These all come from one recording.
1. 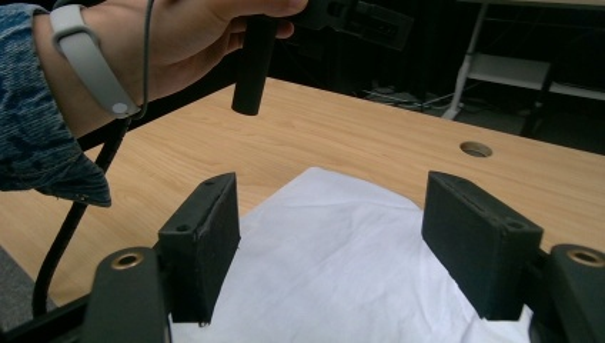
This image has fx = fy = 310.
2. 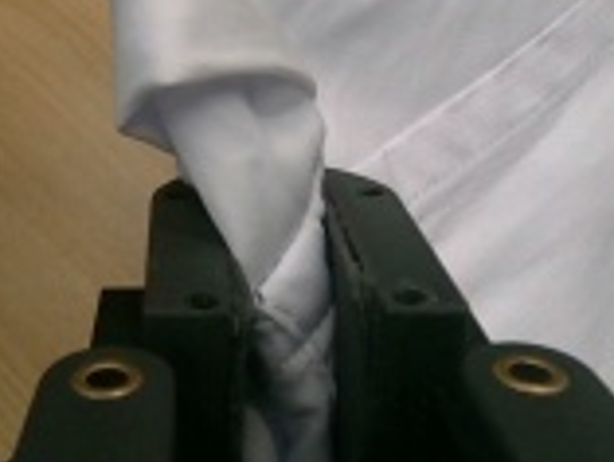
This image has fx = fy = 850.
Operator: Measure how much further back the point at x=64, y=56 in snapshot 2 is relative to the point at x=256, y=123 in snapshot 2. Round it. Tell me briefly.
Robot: Approximately 6 in.
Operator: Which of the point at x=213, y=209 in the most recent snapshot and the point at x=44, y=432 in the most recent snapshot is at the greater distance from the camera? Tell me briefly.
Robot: The point at x=213, y=209 in the most recent snapshot.
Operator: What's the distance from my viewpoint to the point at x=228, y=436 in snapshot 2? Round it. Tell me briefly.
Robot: Roughly 3 in from the viewpoint.
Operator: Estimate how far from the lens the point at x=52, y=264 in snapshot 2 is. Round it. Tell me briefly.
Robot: It's roughly 8 in from the lens.
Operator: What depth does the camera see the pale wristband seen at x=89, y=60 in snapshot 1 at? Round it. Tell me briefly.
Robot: Estimated at 6 in.
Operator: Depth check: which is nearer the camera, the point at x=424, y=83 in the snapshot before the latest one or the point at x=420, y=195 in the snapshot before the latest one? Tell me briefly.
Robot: The point at x=420, y=195 in the snapshot before the latest one sits closer.
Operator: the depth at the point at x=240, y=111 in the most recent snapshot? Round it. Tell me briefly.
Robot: 4 in, roughly.
